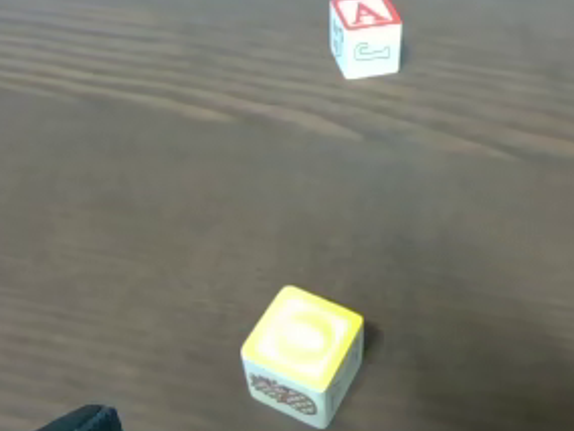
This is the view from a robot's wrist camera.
<question>is the surface at column 247, row 221 further away than 0.1 meters from cam</question>
<answer>Yep.</answer>
<question>Estimate the real-world distance between the surface at column 322, row 209 and the surface at column 160, row 296. Give it in meters.</question>
<answer>Approx. 0.074 meters.</answer>
<question>Is the surface at column 160, row 296 nearer than 0.12 meters to the camera or not?</question>
<answer>Nope.</answer>
<question>Find the depth of the surface at column 322, row 209. Give it in meters.</question>
<answer>Approx. 0.287 meters.</answer>
